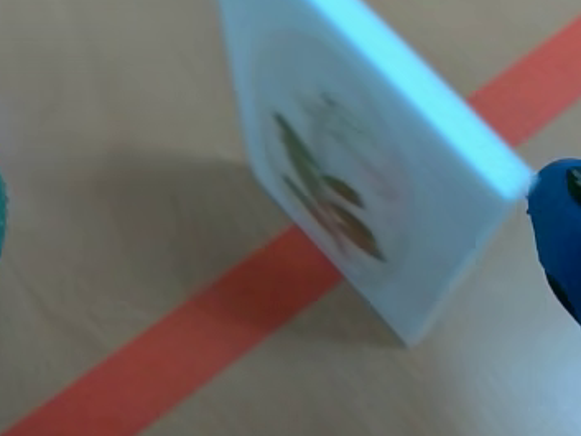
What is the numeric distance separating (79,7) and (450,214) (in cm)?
16.5

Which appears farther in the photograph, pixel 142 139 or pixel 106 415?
pixel 142 139

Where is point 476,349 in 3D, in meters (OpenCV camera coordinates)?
(0.048, 0.034, 0.166)

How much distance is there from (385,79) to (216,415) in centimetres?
11.4

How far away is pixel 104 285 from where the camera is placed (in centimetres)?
18.0

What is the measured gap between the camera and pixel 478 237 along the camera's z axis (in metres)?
0.089

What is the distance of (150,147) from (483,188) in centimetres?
13.2

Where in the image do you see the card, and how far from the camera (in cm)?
[351,162], 11.0 cm

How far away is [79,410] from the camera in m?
0.170

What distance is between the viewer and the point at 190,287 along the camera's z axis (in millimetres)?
178

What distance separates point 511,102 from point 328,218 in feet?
0.253

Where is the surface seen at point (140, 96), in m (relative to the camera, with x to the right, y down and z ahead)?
(-0.046, -0.037, 0.198)

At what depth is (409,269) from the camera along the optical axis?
0.410ft

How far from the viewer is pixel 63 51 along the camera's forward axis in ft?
0.673

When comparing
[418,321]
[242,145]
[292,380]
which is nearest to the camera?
[418,321]

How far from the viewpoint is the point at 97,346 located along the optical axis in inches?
6.88

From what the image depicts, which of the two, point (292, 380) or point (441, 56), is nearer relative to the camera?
point (292, 380)

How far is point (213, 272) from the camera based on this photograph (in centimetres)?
17.9
